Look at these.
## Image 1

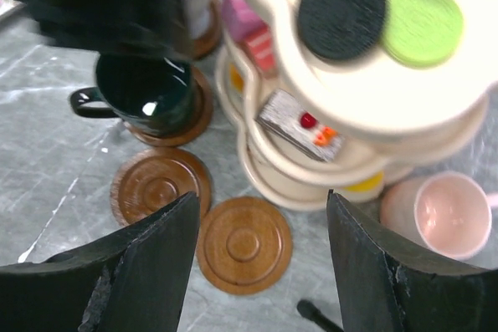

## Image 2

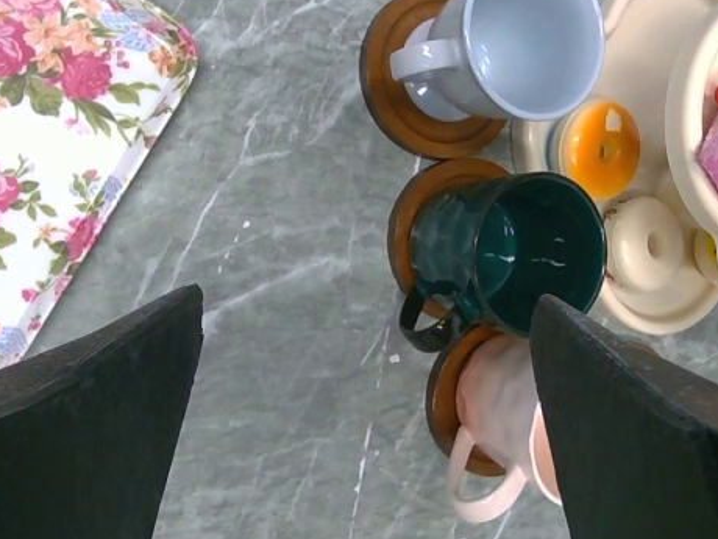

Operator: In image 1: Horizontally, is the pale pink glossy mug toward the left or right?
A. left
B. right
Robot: B. right
